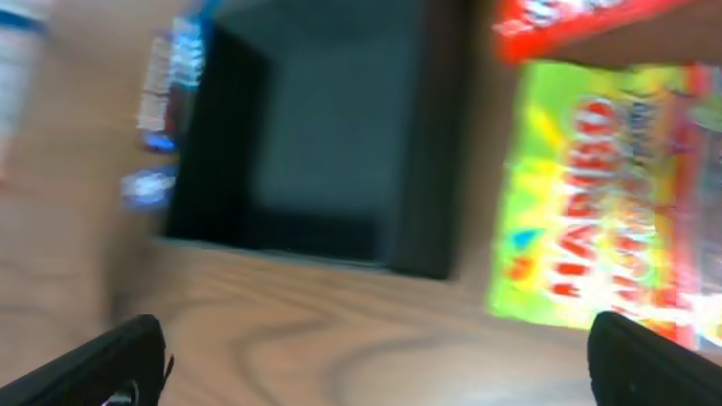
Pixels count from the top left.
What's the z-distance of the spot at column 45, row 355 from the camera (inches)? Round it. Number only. 20
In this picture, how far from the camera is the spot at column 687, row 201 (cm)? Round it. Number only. 19
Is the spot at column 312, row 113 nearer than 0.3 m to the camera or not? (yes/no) no
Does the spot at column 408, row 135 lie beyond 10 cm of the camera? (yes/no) yes
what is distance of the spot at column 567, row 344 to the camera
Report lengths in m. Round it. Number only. 0.22
